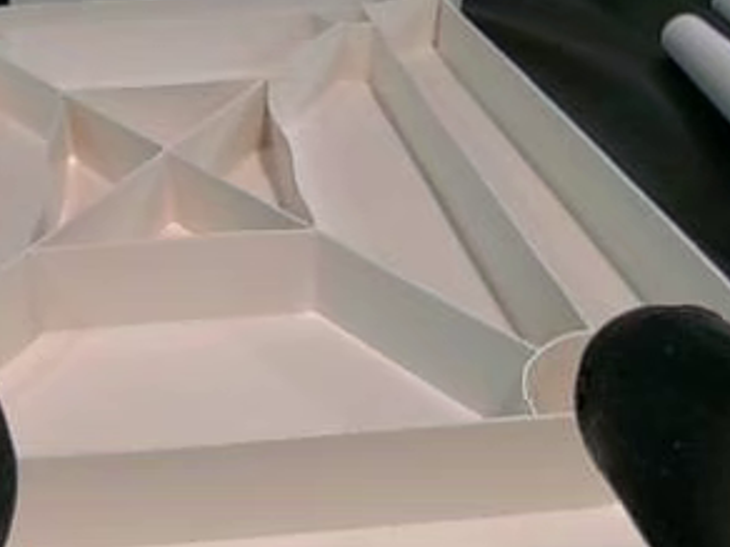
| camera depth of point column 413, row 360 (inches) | 11.0 |
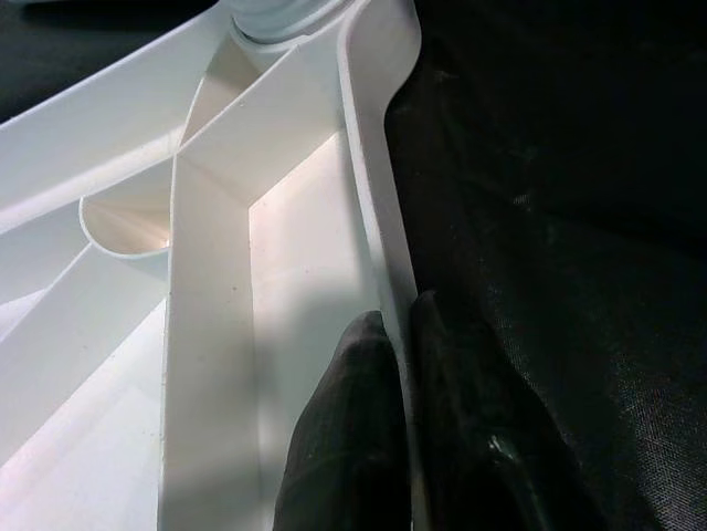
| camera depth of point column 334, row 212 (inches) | 5.3 |
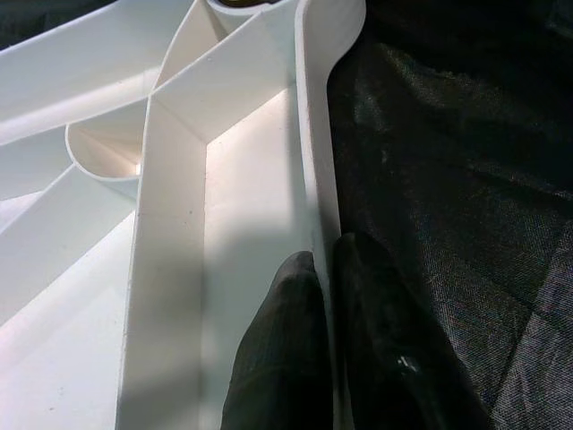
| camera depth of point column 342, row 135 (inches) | 5.4 |
